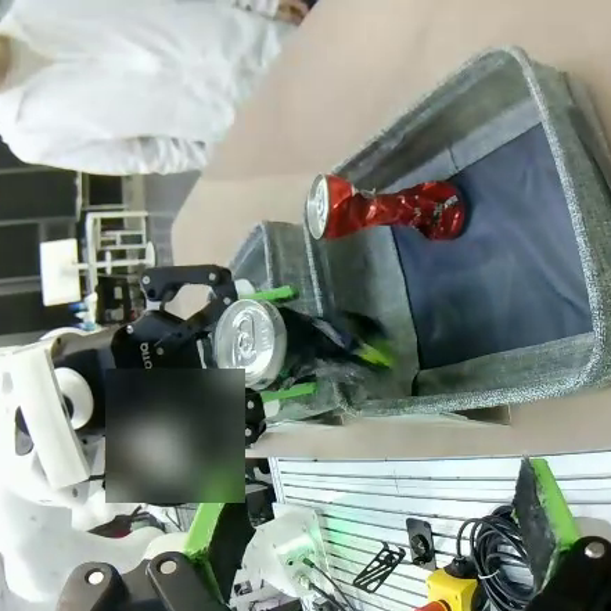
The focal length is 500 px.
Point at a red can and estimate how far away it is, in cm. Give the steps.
Pixel: (388, 208)
Edge pixels: (306, 206), (466, 208)
Size in pixels = sqrt((466 - 306)^2 + (208 - 206)^2) = 160 px
Physical size ≈ 13.4 cm
Depth = focal length * physical size / size in pixels = 500 * 13.4 / 160 = 41.9 cm
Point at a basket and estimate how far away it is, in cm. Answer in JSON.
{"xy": [589, 182], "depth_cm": 27.0}
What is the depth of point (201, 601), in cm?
8.8
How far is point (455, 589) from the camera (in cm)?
61.6
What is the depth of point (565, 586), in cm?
8.6
